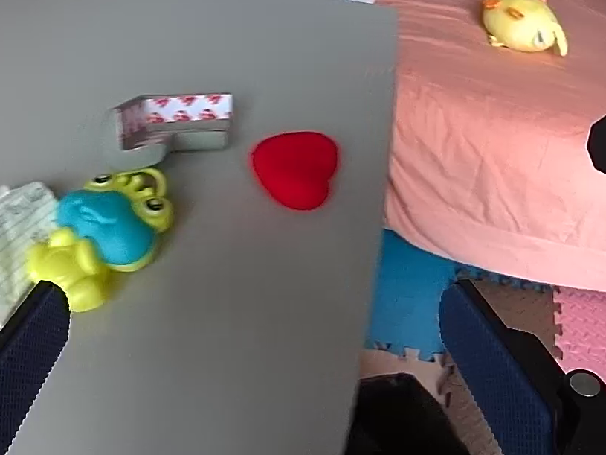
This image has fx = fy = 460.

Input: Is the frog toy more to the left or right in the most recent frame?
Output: Left
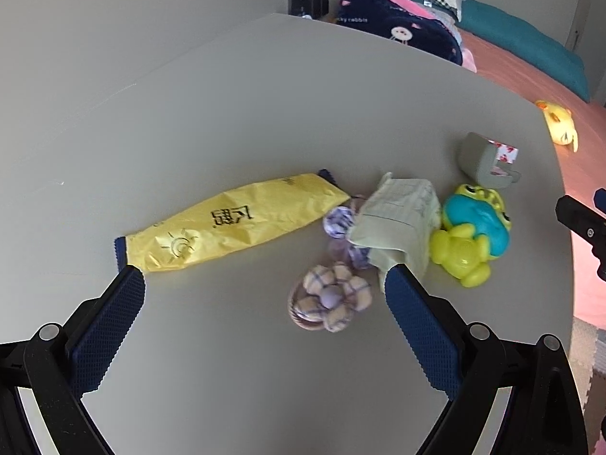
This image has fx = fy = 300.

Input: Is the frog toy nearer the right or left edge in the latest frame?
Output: Right
